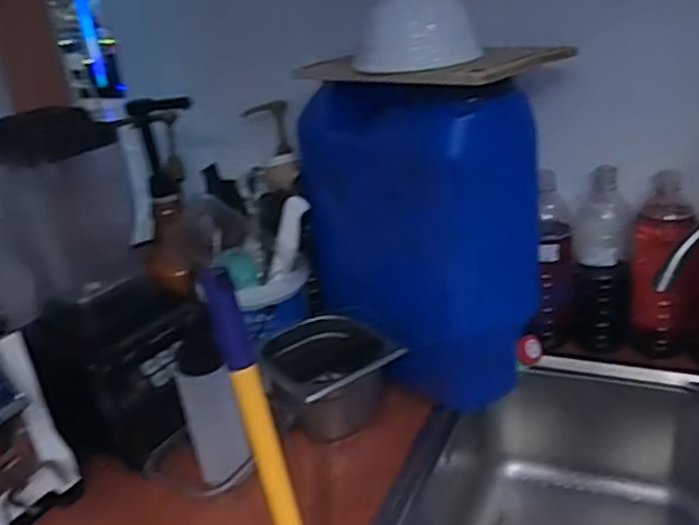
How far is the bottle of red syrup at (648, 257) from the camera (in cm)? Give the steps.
Opposite edges: (672, 169), (651, 357)
Actual size ≈ 26.4 cm
Size in pixels = √((672 - 651)² + (357 - 169)²) = 189 px
Focal length ≈ 680 px
Depth = focal length × actual size / size in pixels = 680 × 26.4 / 189 = 95.0 cm
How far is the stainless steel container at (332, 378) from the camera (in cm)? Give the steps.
Opposite edges: (260, 352), (405, 352)
Actual size ≈ 19.4 cm
Size in pixels = 405 - 260 = 145 px
Depth = focal length × actual size / size in pixels = 680 × 19.4 / 145 = 91.0 cm
